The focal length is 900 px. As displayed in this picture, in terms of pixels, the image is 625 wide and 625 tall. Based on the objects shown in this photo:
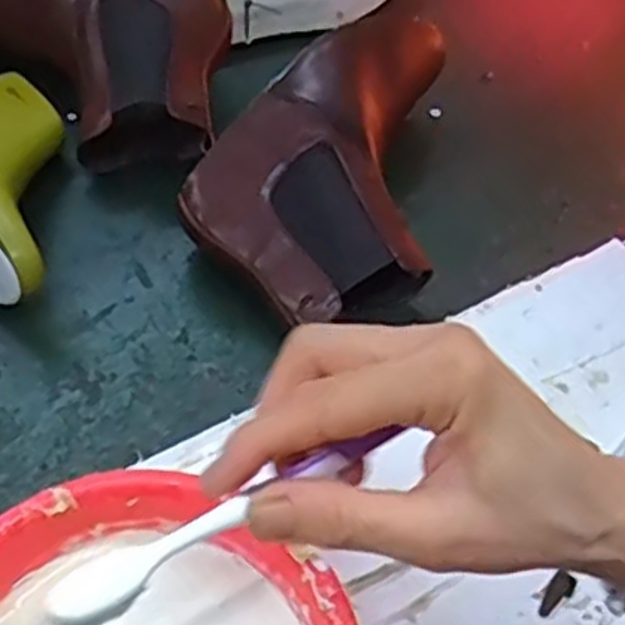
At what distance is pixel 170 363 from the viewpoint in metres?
0.584

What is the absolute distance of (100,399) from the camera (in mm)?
568

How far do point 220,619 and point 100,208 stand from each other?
0.364m

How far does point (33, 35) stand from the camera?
28.15 inches

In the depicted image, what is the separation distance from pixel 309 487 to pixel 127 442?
11.31 inches

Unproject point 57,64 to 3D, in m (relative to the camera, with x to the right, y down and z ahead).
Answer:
(-0.205, -0.198, 0.726)

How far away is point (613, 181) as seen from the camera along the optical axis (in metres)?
0.720

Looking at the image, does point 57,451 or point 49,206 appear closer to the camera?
point 57,451

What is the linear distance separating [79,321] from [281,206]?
6.25 inches

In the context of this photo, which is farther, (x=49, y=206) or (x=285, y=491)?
(x=49, y=206)

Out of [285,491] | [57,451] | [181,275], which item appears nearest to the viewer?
[285,491]

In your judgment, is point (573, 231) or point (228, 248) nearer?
point (228, 248)

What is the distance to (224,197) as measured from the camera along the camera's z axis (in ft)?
1.947

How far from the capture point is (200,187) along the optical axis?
0.601 m

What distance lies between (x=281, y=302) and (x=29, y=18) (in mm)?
329

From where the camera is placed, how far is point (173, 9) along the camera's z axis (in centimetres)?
67.0

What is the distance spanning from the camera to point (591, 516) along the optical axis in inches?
11.44

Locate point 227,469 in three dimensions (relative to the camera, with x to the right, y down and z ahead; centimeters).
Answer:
(-2.8, 5.1, 28.9)

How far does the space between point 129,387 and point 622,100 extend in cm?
50.2

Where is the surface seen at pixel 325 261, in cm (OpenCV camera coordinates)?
(0.8, -3.2, 57.2)

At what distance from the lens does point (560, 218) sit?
690mm

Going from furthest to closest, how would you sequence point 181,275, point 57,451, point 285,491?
point 181,275 > point 57,451 > point 285,491

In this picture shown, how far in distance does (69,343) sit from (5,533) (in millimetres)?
217
